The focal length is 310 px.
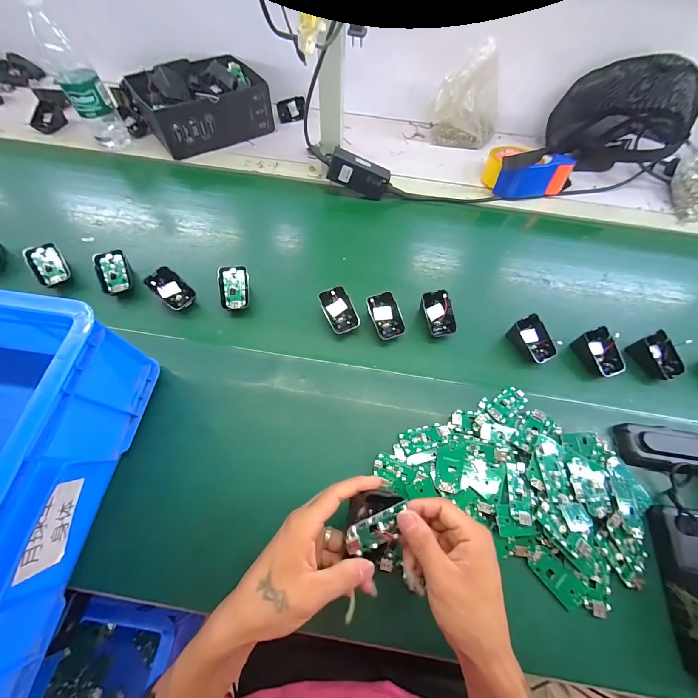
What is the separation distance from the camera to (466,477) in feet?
1.196

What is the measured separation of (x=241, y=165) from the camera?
2.139 feet

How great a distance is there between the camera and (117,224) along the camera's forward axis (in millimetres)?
570

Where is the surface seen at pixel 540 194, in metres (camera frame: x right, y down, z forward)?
(0.388, -0.313, 0.622)

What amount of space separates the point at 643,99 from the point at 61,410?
111.9 centimetres

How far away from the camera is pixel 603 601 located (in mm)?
331

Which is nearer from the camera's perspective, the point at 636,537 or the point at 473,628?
the point at 473,628

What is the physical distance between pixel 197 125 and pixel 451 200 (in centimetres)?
53.8

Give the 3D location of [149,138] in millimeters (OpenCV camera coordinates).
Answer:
(-458, -484, 704)

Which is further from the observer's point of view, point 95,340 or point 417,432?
point 417,432

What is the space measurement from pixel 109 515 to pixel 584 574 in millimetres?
540

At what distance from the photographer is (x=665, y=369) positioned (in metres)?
0.458

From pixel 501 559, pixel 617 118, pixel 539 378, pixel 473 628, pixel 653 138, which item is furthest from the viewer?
pixel 617 118

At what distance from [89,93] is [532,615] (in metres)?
1.056

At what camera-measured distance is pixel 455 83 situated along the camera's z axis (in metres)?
0.612

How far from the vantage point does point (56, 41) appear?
0.531m

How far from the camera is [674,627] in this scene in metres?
0.327

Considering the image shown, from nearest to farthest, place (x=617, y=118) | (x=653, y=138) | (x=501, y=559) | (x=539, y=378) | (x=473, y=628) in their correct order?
(x=473, y=628) → (x=501, y=559) → (x=539, y=378) → (x=653, y=138) → (x=617, y=118)

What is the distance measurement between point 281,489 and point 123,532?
18.5cm

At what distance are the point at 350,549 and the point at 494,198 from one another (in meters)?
0.680

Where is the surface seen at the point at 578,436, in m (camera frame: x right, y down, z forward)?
(0.298, 0.113, 0.398)

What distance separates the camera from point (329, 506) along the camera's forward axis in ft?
0.869

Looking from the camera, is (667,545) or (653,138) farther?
(653,138)
